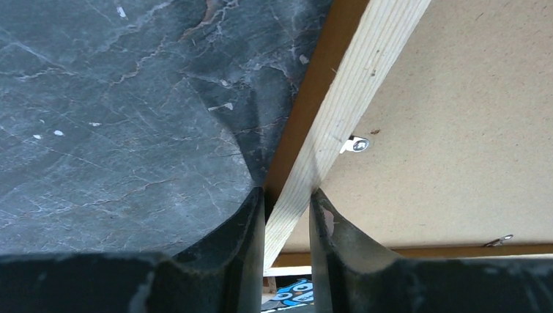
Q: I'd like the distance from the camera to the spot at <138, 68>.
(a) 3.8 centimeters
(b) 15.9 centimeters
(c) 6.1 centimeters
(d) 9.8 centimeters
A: d
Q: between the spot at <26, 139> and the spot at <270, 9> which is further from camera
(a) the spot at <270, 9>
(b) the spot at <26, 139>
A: b
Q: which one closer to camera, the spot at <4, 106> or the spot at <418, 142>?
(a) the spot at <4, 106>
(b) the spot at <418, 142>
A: a
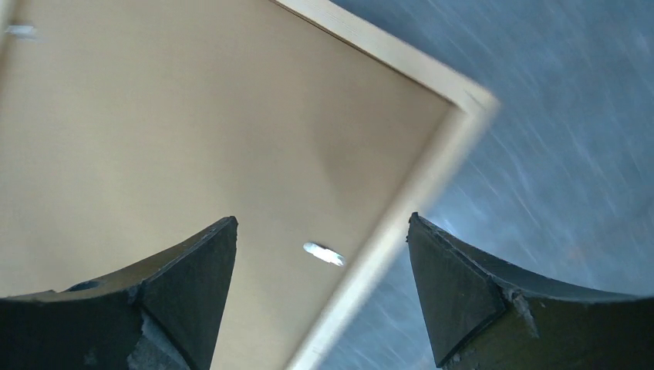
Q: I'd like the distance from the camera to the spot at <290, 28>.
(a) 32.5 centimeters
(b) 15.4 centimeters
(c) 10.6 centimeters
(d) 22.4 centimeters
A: d
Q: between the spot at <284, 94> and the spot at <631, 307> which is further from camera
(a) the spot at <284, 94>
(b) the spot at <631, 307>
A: a
